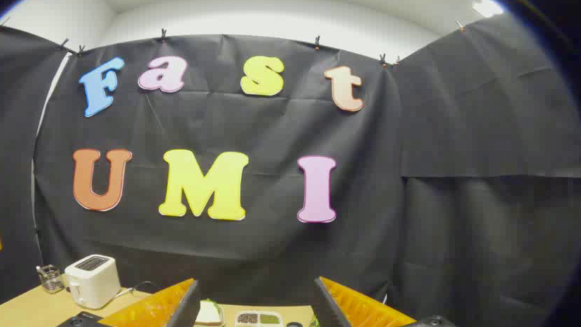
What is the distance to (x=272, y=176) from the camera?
91.1 cm

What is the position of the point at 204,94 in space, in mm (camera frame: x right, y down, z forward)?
(-362, -356, 912)

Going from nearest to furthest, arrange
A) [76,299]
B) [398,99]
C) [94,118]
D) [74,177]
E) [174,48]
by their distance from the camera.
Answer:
[76,299] → [74,177] → [94,118] → [174,48] → [398,99]

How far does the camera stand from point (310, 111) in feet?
3.236

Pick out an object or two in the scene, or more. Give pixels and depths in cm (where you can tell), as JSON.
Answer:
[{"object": "divided white dish", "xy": [259, 323], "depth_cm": 54.8}, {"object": "wire holder", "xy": [51, 277]}, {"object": "white toaster", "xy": [91, 279], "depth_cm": 40.2}]

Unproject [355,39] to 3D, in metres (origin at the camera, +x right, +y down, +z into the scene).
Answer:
(0.415, -0.851, 1.130)

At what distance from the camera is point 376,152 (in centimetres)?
100.3

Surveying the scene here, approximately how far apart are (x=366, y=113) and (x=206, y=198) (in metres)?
0.836

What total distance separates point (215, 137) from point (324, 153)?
1.516 feet

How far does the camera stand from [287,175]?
0.922 meters

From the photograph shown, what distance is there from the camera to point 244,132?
0.925 metres

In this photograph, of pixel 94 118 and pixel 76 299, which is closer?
pixel 76 299

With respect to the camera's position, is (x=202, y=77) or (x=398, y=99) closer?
(x=202, y=77)

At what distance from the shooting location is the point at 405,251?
0.863 m

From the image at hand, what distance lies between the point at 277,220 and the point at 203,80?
77.0 cm

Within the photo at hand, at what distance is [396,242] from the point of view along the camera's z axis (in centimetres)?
94.1

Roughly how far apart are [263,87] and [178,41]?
1.821ft

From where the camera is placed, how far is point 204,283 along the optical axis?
75.9cm
